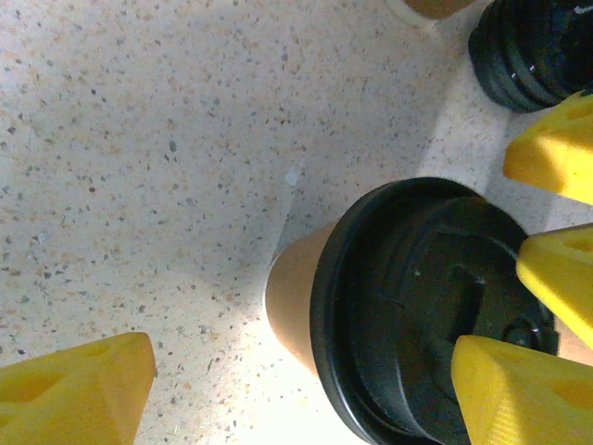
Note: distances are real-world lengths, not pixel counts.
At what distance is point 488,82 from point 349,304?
0.773ft

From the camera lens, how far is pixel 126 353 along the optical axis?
3.19 inches

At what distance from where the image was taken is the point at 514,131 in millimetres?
286

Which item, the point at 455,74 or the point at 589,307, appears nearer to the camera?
the point at 589,307

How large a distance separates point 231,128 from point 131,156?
52 mm

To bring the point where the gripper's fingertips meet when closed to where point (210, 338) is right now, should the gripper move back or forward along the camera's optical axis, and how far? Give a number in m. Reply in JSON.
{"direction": "forward", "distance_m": 0.079}

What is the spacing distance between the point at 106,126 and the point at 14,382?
12.6cm

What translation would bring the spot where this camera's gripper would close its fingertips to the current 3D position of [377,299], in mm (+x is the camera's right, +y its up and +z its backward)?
(21, 13, -4)

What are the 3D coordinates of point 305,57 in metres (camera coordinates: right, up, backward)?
(0.005, 0.098, -0.214)

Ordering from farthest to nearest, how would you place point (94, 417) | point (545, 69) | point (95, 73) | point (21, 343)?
point (545, 69) → point (95, 73) → point (21, 343) → point (94, 417)

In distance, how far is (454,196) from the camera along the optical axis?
122 millimetres

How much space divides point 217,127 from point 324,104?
0.068 m

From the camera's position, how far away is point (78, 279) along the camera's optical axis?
15.3 centimetres

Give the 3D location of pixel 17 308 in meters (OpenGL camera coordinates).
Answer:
(-0.112, -0.035, -0.143)

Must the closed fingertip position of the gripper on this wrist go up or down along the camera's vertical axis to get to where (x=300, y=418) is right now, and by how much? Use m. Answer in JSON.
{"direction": "down", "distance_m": 0.067}

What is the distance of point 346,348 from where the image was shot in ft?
0.338

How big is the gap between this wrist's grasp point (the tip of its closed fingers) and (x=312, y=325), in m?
0.014

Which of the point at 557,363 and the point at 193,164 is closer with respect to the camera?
the point at 557,363

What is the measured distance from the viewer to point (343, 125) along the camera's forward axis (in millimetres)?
219

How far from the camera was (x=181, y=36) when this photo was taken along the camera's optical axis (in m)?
0.184

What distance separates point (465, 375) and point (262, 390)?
118mm

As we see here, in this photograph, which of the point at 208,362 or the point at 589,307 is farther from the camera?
the point at 208,362

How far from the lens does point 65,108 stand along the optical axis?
0.159 meters

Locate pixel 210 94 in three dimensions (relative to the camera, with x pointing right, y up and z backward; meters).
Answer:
(-0.045, 0.066, -0.187)

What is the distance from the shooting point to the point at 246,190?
0.189 meters

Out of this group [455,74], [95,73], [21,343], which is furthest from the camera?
[455,74]

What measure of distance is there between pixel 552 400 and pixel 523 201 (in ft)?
0.856
